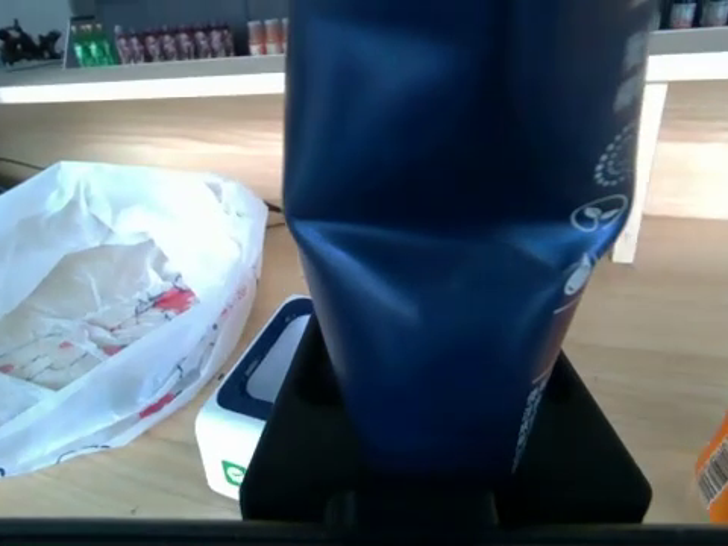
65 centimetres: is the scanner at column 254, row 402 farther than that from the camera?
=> no
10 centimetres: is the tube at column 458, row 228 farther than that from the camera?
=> no
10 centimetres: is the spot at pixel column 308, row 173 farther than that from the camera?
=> no
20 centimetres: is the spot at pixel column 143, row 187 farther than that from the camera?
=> yes
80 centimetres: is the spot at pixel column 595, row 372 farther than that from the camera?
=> no
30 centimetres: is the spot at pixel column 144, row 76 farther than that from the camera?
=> yes
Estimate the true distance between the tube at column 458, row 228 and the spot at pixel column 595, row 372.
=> They're about 33.5 centimetres apart.
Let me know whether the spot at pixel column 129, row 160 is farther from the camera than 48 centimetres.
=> yes
